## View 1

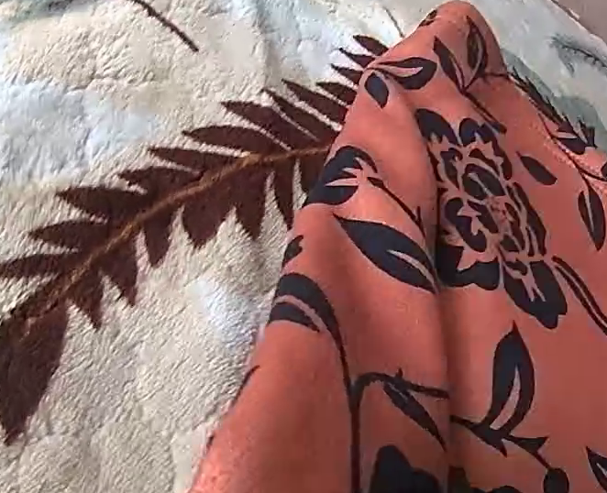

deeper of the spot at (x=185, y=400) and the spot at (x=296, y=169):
The spot at (x=296, y=169)
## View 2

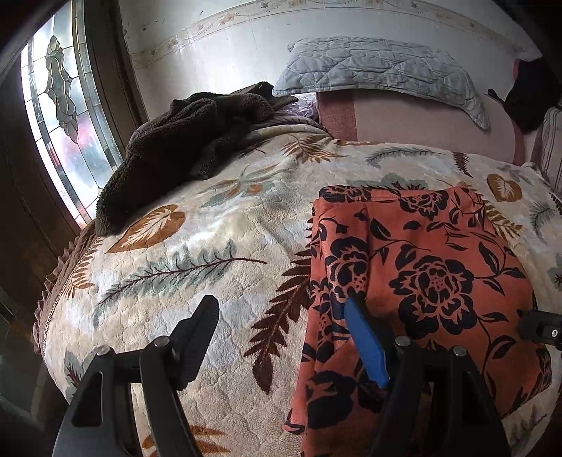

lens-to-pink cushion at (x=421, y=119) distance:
0.428 m
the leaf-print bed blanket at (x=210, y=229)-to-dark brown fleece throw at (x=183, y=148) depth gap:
0.116 m
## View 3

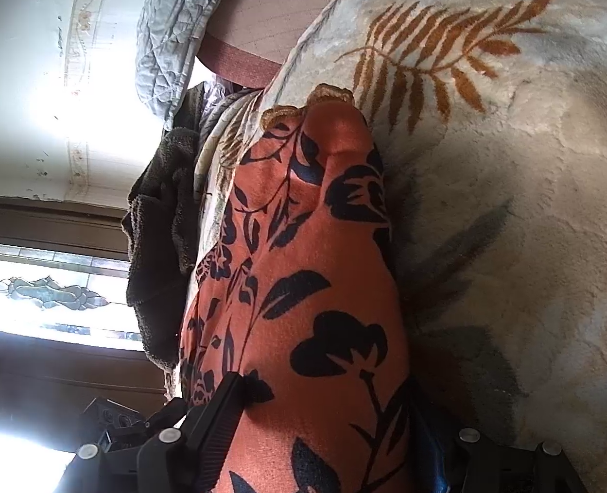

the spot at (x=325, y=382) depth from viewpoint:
0.084 m
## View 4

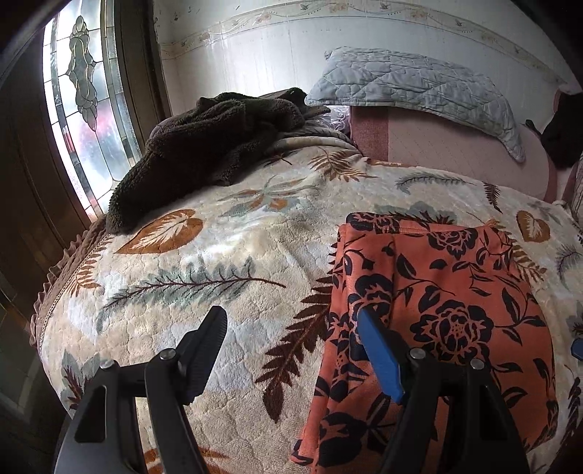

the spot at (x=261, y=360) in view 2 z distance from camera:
0.150 m
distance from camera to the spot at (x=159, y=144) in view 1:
0.150 m
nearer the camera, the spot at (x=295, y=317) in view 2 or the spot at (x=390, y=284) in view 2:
The spot at (x=390, y=284) in view 2
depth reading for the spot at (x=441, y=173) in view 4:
0.429 m
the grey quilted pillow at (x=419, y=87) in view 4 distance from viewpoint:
0.345 m
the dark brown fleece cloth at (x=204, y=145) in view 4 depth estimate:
0.391 m
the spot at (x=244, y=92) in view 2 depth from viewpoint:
0.582 m
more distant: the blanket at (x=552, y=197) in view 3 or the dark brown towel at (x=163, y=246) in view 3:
The dark brown towel
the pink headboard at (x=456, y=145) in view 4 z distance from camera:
0.423 m
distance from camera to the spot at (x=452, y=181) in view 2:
0.301 m
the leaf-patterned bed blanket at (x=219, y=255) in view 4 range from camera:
0.267 m
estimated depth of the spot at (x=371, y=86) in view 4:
0.386 m
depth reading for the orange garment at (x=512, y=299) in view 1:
0.157 m
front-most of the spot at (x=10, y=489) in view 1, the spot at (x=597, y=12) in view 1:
The spot at (x=10, y=489) in view 1
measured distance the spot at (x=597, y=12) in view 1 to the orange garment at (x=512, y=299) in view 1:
0.499 m
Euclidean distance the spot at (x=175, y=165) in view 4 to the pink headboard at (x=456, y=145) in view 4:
0.671 m
